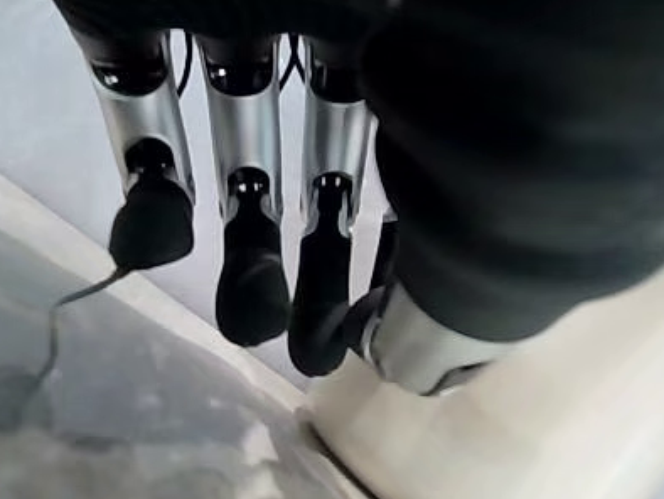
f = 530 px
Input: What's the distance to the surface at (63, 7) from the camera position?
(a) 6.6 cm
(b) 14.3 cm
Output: a
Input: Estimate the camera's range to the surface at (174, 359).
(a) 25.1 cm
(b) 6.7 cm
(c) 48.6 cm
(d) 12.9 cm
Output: d
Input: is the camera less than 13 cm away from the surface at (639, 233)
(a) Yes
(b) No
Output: a
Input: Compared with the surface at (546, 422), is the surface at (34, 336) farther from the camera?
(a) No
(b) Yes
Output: a
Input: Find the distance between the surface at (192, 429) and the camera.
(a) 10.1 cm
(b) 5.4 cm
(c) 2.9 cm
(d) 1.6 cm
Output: a
